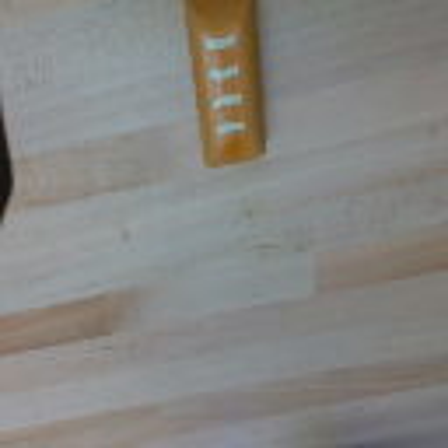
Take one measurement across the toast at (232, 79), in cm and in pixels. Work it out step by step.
Real size: about 4.5 cm
Edge pixels: (198, 84), (260, 76)
Apparent size = sqrt((260 - 198)^2 + (84 - 76)^2) = 63 px
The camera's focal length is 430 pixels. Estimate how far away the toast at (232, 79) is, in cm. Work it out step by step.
Depth = focal length * real size / apparent size = 430 * 4.5 / 63 = 30.7 cm
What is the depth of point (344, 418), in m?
0.46
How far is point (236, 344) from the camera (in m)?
0.42
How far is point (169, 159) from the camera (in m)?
0.35
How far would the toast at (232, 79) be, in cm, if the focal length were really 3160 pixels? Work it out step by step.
Depth = focal length * real size / apparent size = 3160 * 4.5 / 63 = 225.7 cm
